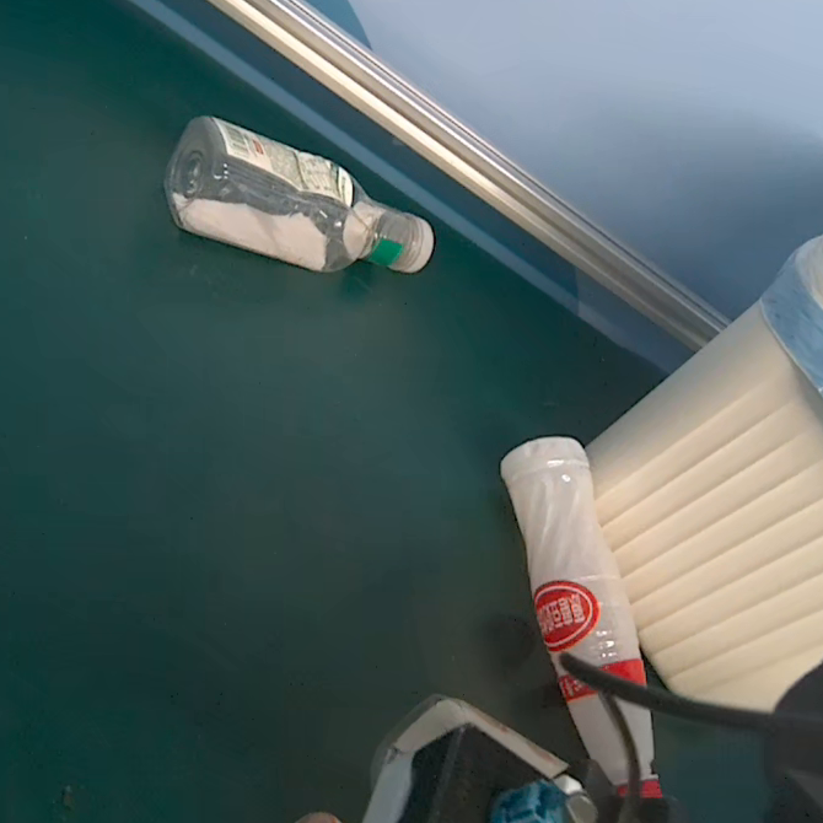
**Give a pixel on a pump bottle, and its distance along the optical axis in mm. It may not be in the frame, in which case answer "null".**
null

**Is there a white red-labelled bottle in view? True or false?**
True

